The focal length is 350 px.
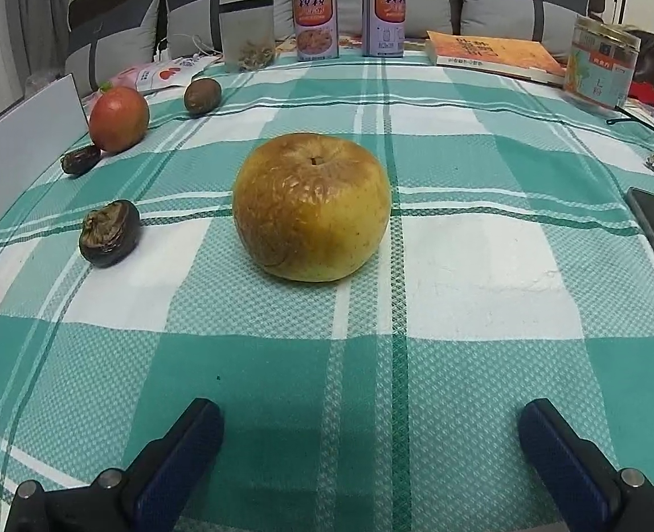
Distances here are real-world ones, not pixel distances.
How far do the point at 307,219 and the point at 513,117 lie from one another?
26.1 cm

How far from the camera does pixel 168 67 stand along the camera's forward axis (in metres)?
0.47

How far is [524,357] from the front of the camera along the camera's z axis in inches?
4.38

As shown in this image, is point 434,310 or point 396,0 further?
point 396,0

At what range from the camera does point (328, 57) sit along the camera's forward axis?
458 millimetres

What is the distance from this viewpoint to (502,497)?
7.8 cm

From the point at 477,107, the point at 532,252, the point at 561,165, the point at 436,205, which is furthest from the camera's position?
the point at 477,107

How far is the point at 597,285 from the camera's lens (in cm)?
13.0

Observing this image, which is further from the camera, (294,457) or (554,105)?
(554,105)

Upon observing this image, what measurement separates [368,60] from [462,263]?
16.70 inches

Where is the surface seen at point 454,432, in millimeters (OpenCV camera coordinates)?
(39, 52, 96)

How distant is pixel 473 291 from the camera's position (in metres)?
0.14

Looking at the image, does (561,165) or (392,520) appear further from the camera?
(561,165)

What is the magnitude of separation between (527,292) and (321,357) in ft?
0.30

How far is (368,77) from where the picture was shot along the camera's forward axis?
0.37m

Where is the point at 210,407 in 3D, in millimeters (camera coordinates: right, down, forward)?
(-37, 43, 99)

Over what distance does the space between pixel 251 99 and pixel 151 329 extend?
0.951 feet

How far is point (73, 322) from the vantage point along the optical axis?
0.15 m

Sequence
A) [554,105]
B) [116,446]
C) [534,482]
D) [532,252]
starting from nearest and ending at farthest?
[534,482], [116,446], [532,252], [554,105]

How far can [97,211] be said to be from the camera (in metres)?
0.17

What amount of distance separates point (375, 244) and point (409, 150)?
0.12 m

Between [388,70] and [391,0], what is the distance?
130mm

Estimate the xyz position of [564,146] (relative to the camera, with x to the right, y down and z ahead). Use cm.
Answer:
(19.1, -10.6, 23.0)
